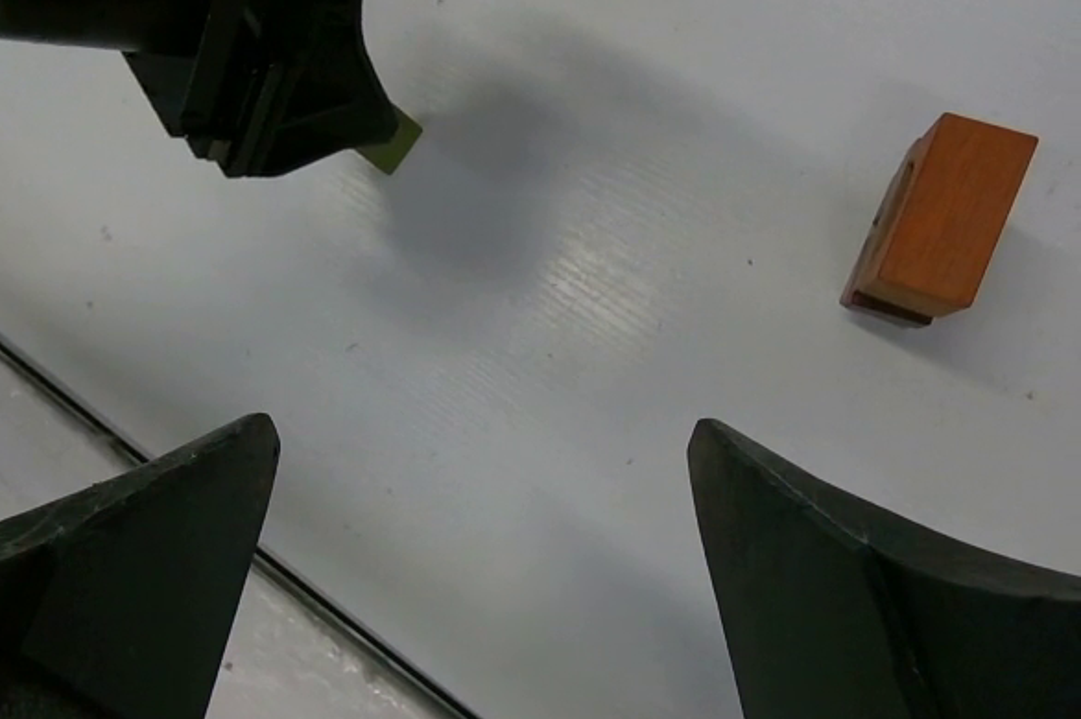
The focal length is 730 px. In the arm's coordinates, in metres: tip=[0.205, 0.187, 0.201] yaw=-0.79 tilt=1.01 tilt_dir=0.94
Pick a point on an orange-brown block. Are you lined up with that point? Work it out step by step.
Orange-brown block: pixel (930, 244)
Where the gripper would land if lowered vertically: (600, 429)
Offset right in the picture: about 0.119 m
Offset up in the picture: about 0.060 m
Picture right, in the arm's axes = (cos(yaw), sin(yaw)) = (cos(-0.79), sin(-0.79)) = (0.704, -0.710)
Picture up, in the arm's axes = (-sin(yaw), cos(yaw)) = (0.710, 0.704)
Move = offset right * picture right + offset up * picture up = 0.119 * (0.704, -0.710) + 0.060 * (0.710, 0.704) = (0.126, -0.042) m
New position = tip + move = (0.205, 0.187) + (0.126, -0.042) = (0.331, 0.145) m
Distance to move = sqrt(0.126^2 + (-0.042)^2) = 0.133 m
Lined up (within 0.02 m)? 0.133 >= 0.02, so no
